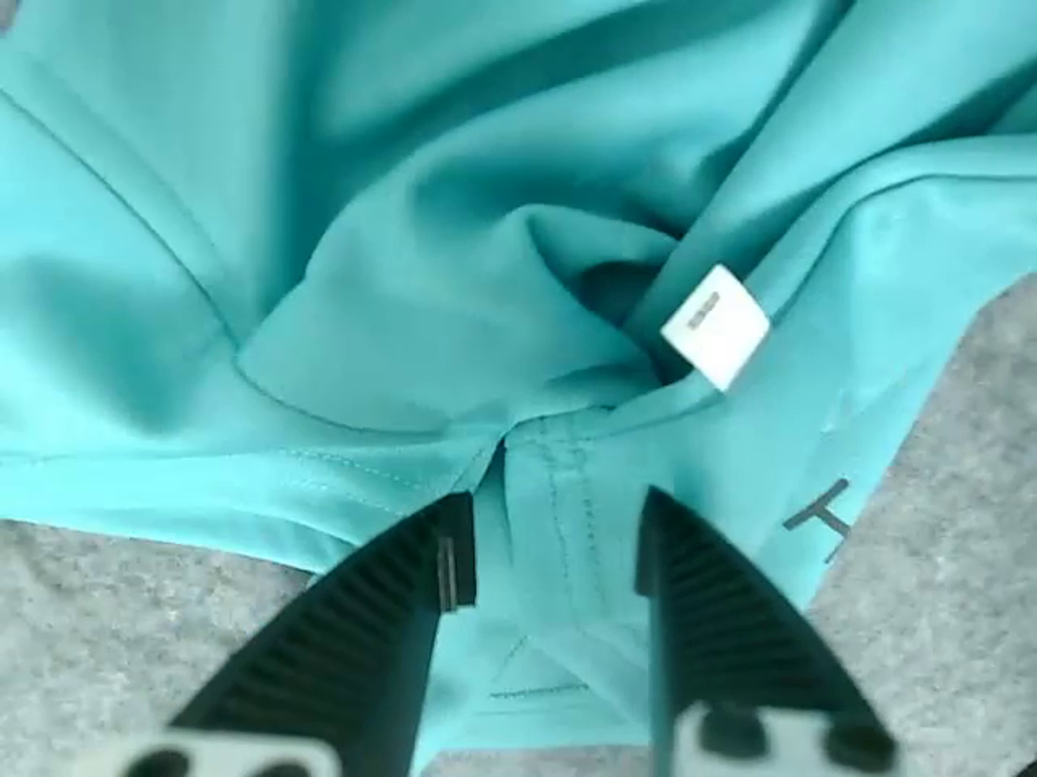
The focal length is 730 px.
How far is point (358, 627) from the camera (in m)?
0.097
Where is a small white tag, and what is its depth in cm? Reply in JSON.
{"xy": [718, 327], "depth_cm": 12.3}
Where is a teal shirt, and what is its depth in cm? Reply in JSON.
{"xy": [347, 263], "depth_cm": 12.8}
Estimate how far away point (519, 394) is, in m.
0.135
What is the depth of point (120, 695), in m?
0.200
